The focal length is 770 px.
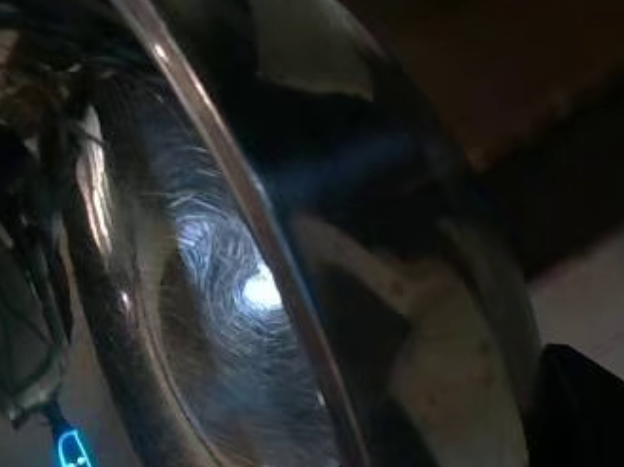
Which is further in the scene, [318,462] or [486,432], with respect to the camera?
[318,462]

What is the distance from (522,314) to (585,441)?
0.015 meters

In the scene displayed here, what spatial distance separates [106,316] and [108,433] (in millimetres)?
28

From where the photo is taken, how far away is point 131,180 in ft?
0.506

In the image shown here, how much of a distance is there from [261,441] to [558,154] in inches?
4.65

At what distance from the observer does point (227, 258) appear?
144 mm

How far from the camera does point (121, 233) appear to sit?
6.34 inches

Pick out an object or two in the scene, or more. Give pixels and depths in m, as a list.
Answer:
- steel bowl (84, 305): 0.173 m

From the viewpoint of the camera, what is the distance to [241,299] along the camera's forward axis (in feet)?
0.474

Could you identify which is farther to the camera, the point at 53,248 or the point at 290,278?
the point at 53,248

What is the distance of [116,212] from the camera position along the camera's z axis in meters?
0.160

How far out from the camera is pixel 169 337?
162 millimetres

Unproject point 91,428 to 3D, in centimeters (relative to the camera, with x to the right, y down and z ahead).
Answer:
(-4.9, 4.4, 17.8)

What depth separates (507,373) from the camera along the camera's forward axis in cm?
7.2

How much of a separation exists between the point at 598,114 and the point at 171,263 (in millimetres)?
124

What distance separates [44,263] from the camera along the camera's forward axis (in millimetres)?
174

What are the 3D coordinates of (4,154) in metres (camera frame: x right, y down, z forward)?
(-0.062, -0.016, 0.167)
